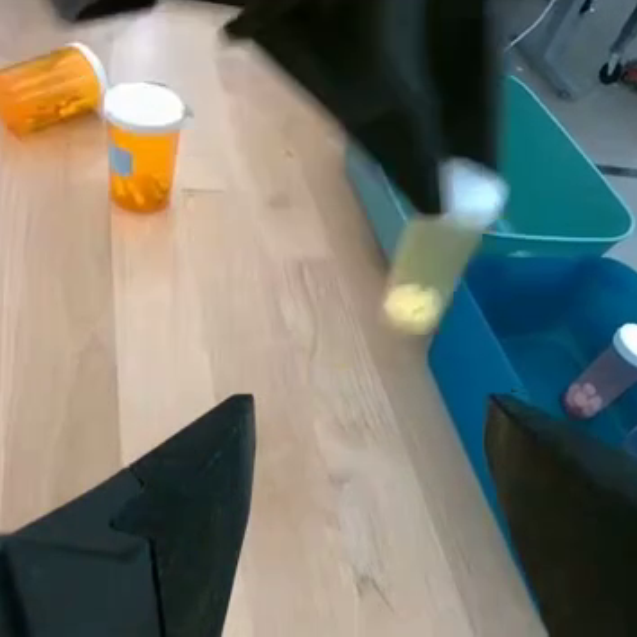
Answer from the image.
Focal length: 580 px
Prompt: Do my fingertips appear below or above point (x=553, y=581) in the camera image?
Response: In the camera image, the fingertips are above point (x=553, y=581).

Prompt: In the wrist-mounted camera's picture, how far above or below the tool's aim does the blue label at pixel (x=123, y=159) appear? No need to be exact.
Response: Move 2 centimeters up.

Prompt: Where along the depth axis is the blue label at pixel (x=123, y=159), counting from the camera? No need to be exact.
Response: Somewhere near 34 centimeters.

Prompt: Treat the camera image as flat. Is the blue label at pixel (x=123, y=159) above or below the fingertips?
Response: In the camera image, the blue label at pixel (x=123, y=159) is above the fingertips.

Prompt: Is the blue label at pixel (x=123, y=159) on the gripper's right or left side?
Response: It's left for the blue label at pixel (x=123, y=159).

